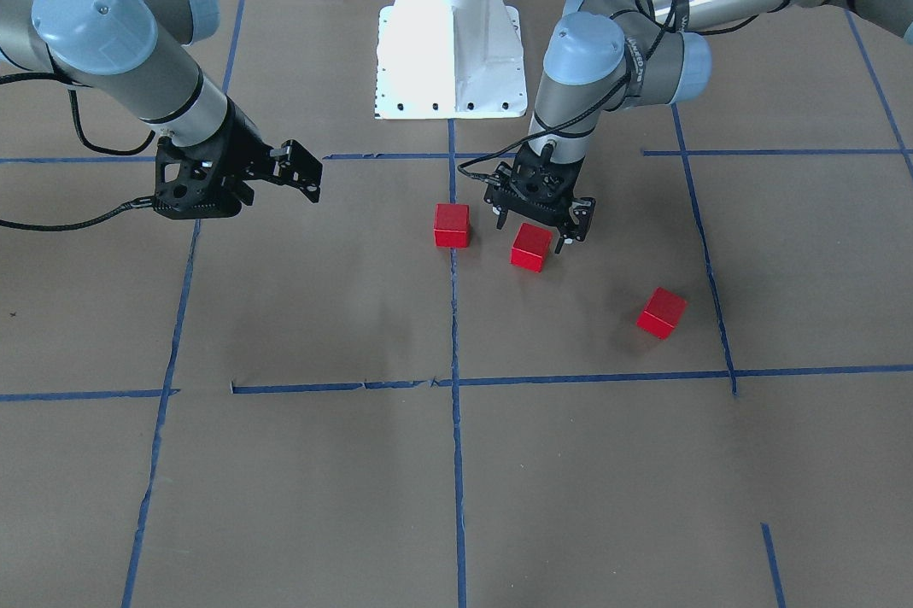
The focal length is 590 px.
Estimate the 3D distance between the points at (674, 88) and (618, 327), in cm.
35.5
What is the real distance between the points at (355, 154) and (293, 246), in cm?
19.5
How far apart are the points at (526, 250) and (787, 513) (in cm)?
50.3
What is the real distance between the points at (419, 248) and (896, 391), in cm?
73.4
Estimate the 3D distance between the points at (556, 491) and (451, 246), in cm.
39.5
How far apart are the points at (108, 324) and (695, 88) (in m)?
0.849
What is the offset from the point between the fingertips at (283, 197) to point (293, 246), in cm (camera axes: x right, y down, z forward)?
-4.4, 4.4, 16.5
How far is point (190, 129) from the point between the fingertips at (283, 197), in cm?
19.7
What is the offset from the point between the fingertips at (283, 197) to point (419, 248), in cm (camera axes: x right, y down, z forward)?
15.2, 4.7, 17.0
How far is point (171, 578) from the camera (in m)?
0.722
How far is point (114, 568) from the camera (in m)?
0.723
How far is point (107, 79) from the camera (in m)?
0.484
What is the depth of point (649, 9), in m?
0.723
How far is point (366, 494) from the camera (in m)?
0.771
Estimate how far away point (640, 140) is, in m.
1.024
